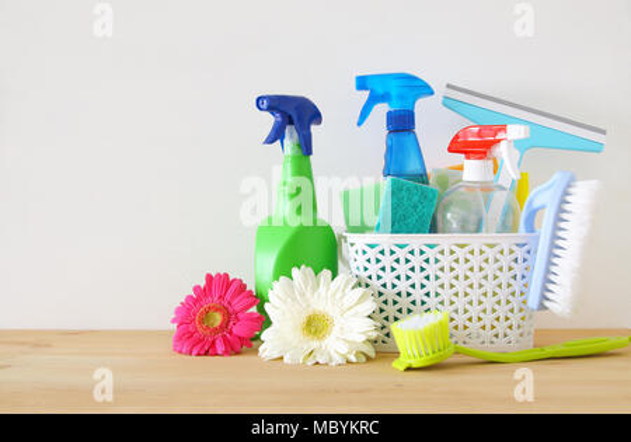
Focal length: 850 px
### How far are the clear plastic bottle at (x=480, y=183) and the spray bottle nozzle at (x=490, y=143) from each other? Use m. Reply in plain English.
The real-world distance between the clear plastic bottle at (x=480, y=183) and the spray bottle nozzle at (x=490, y=143) is approximately 0.05 meters.

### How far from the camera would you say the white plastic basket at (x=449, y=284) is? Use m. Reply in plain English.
Measured from the camera, the white plastic basket at (x=449, y=284) is 0.95 meters away.

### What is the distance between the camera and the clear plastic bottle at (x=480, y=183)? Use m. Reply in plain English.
Measured from the camera, the clear plastic bottle at (x=480, y=183) is 0.96 meters away.

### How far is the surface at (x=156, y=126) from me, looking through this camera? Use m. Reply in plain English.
Measured from the camera, the surface at (x=156, y=126) is 1.15 meters away.

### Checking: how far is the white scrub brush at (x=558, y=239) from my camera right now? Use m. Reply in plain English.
The white scrub brush at (x=558, y=239) appears at a camera distance of 0.88 meters.

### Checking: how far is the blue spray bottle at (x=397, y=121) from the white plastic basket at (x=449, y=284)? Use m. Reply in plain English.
The direct distance between the blue spray bottle at (x=397, y=121) and the white plastic basket at (x=449, y=284) works out to 0.21 meters.

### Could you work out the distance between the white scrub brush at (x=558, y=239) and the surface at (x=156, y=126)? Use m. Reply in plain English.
The estimated distance from the surface at (x=156, y=126) to the white scrub brush at (x=558, y=239) is 0.55 meters.

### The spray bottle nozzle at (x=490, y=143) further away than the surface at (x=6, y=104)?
No

